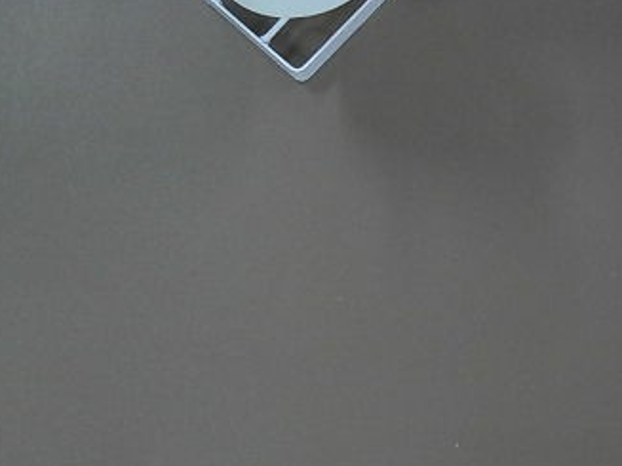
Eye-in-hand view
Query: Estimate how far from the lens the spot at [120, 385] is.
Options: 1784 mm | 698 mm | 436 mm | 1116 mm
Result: 436 mm
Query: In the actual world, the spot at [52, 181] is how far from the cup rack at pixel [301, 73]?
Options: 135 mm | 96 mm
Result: 135 mm
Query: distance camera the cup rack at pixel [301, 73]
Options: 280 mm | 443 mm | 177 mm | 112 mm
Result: 443 mm
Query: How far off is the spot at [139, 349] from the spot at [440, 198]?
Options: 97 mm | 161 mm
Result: 161 mm
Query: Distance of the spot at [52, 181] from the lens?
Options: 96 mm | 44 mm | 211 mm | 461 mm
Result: 461 mm
